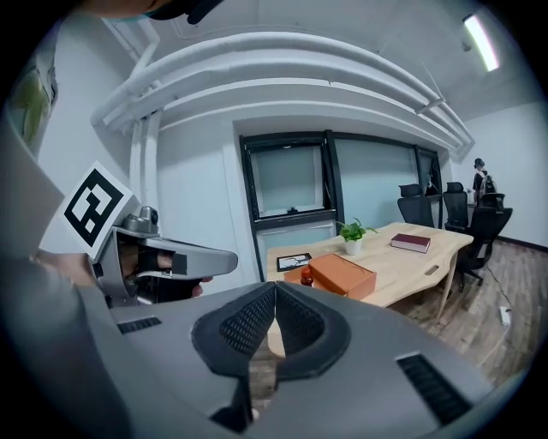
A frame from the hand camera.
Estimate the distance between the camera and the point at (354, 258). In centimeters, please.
Approx. 63.1 cm
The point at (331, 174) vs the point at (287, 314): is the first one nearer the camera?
No
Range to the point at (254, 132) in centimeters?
Approx. 113.9 cm
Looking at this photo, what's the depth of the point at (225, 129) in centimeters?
Approx. 90.1 cm
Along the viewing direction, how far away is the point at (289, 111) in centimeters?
Approx. 91.5 cm
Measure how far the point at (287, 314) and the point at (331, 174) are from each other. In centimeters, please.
Approx. 142.7 cm
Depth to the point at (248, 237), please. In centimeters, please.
Approx. 105.5 cm
